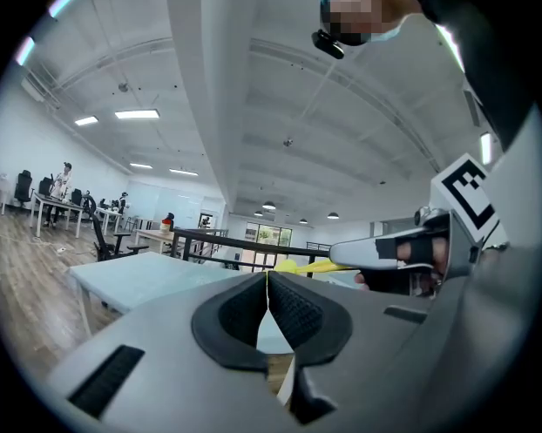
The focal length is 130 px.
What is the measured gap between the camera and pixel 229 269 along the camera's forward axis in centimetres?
109.7

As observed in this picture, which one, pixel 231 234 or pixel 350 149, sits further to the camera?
pixel 231 234

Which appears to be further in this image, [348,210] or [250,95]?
[348,210]

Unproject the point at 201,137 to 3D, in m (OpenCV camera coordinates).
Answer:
(-0.878, -1.005, 1.375)

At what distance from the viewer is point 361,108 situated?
1.824 metres

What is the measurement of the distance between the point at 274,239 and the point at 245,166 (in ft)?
11.896

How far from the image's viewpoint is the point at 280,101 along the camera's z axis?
2105 mm

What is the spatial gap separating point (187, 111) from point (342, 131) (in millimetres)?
3764

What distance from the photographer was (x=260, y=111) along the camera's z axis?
92.35 inches

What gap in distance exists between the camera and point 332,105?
1.974 metres

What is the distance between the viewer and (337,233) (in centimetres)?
615.7

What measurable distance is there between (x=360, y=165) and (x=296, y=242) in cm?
457.5

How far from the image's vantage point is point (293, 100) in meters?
2.044

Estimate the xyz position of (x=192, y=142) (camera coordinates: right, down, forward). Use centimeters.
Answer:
(-251.1, -235.1, 341.2)

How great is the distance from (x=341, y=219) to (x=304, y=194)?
2.196 m

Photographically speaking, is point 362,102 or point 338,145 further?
point 338,145

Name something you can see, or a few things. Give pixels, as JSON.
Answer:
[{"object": "brush", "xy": [290, 266]}]

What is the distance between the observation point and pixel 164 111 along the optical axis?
2065 millimetres
